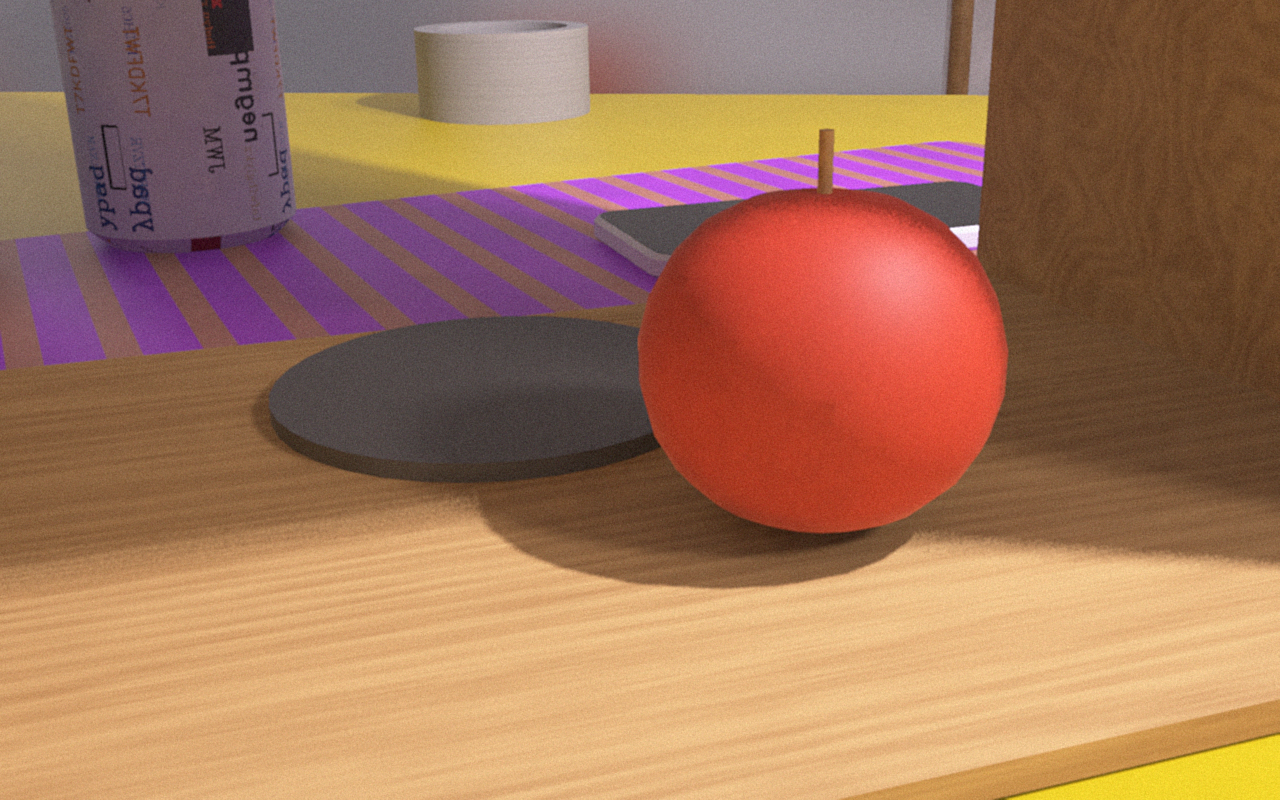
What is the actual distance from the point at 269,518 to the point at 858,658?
0.109 meters

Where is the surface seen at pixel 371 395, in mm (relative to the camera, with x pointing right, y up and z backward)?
(-58, 1, -284)

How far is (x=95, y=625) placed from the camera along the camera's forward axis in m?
0.201

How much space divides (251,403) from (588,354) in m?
0.077

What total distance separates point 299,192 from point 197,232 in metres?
0.111

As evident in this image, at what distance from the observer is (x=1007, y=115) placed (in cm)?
36.8

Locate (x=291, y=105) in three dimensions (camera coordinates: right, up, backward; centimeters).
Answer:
(-21.4, 18.1, -81.1)

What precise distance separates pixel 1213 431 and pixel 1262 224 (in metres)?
0.049

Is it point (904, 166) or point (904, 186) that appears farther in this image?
point (904, 166)

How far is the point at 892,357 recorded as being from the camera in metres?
0.195

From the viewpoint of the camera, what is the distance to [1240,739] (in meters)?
0.177

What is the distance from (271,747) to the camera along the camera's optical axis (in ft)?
0.558

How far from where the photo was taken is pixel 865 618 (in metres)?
0.199

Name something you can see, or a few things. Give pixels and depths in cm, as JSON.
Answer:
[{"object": "coaster", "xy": [469, 400], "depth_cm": 28.0}]

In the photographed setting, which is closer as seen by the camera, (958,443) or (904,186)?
(958,443)

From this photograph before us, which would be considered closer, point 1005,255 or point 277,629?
point 277,629

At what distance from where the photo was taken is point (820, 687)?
7.14 inches

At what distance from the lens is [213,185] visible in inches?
17.35
